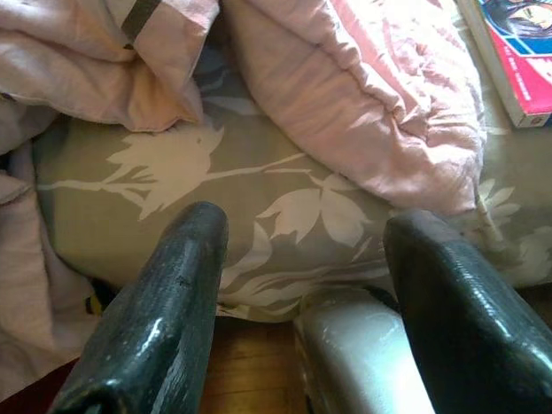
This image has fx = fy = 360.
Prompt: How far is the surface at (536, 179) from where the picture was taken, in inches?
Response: 9.7 in

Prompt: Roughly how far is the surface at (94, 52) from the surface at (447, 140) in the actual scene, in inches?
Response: 8.5 in

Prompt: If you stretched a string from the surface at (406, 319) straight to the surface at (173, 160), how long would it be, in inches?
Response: 7.5 in

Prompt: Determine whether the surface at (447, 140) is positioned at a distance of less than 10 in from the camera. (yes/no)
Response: Yes

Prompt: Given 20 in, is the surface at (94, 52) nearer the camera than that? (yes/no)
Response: Yes

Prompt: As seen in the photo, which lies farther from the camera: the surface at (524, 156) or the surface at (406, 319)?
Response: The surface at (524, 156)

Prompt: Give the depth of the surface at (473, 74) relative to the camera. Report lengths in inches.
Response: 9.5 in

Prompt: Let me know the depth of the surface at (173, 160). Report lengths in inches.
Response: 9.4 in

